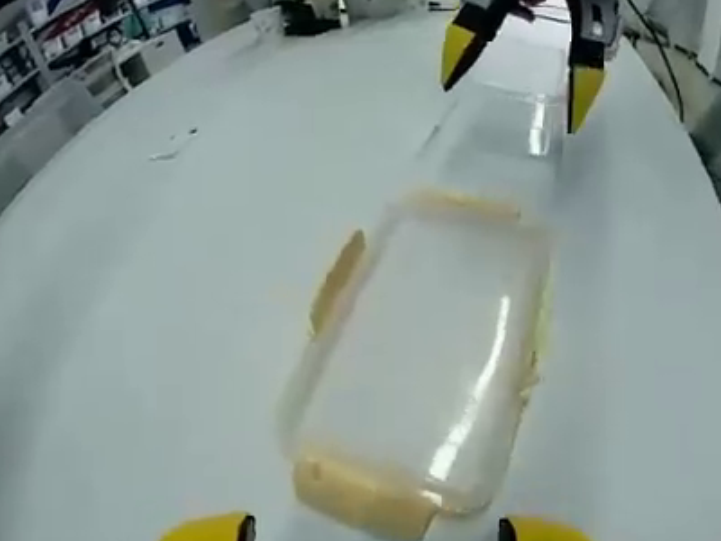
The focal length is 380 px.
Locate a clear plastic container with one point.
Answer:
[420,357]

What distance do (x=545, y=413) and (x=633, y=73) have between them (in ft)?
1.938

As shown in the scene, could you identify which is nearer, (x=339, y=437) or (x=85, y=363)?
(x=339, y=437)

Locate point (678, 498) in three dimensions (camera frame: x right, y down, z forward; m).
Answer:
(0.152, 0.099, 0.108)

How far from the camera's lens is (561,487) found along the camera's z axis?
0.424ft

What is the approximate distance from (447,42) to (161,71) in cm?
99.8

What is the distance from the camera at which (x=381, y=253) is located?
23.3cm

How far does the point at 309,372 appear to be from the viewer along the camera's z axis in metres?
0.189

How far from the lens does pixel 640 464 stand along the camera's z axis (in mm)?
125

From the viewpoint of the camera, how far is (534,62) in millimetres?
441

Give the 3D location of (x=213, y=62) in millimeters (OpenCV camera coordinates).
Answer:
(-327, -483, 725)

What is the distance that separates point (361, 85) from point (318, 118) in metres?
0.090

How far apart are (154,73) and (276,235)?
3.202m

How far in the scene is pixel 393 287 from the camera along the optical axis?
8.47 inches

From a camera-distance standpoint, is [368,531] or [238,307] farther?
[238,307]

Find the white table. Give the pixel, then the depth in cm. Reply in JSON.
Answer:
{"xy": [114, 312], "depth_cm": 25.2}

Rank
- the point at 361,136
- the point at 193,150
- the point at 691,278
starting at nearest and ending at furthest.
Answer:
the point at 691,278 < the point at 361,136 < the point at 193,150

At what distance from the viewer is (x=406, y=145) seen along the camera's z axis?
31.3 cm

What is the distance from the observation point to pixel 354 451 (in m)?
0.158
